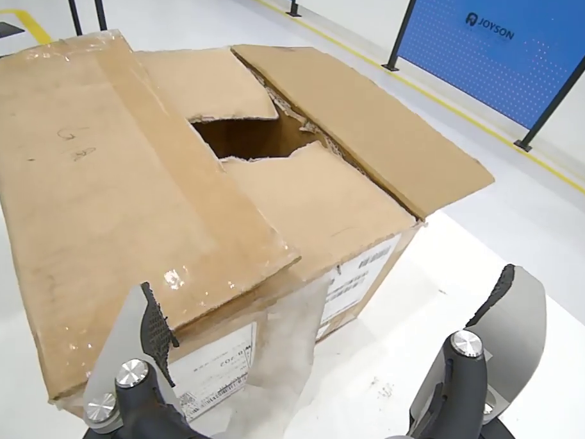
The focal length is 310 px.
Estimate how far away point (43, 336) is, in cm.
13.6
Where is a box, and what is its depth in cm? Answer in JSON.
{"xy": [262, 237], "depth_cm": 17.8}
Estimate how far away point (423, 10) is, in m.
2.494
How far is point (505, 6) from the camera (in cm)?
211.9
